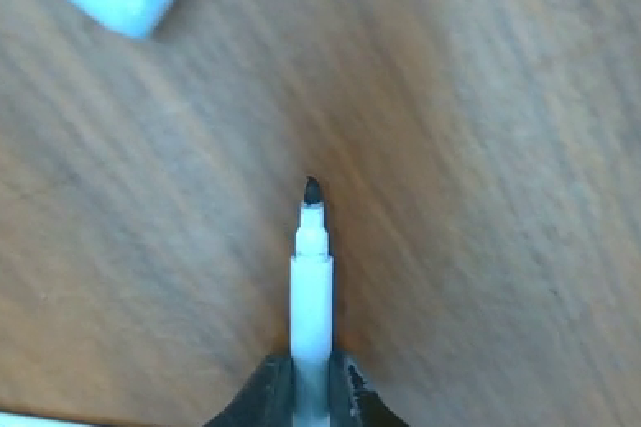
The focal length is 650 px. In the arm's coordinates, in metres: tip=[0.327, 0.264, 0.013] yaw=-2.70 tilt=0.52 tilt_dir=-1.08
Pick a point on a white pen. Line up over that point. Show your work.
White pen: at (309, 263)
Going straight down, the gripper lands at: (311, 362)
Gap right in the image ≈ -0.001 m
Gap up in the image ≈ 0.027 m
Image right, in the arm's axes = (cos(yaw), sin(yaw)) = (cos(-2.70), sin(-2.70)) = (-0.904, -0.427)
Image up, in the arm's axes = (-sin(yaw), cos(yaw)) = (0.427, -0.904)
Move = gap right × image right + gap up × image up = -0.001 × (-0.904, -0.427) + 0.027 × (0.427, -0.904) = (0.012, -0.024) m
Goal = tip + move = (0.327, 0.264) + (0.012, -0.024) = (0.339, 0.240) m
Distance to move = √(0.012² + (-0.024)²) = 0.027 m
Lined up to begin with (within 0.02 m)? 0.027 ≥ 0.02, so no
